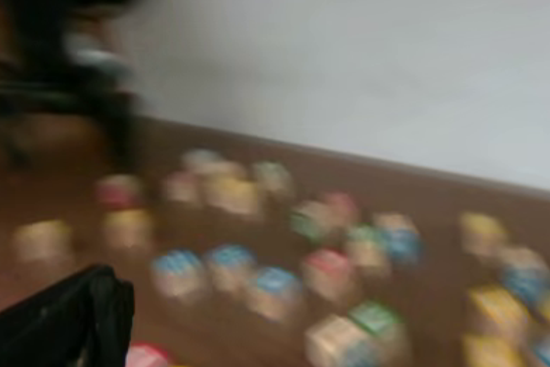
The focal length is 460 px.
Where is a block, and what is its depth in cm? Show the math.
Location: (498, 311)
Opposite edges: (472, 304), (529, 323)
Apparent span = √((529 − 472)² + (323 − 304)²) = 60 px
Real span ≈ 4.5 cm
Depth = focal length × real span / apparent span = 460 × 4.5 / 60 = 34.5 cm
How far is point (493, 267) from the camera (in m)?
0.465
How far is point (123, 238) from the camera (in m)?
0.537
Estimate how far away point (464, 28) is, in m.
0.614
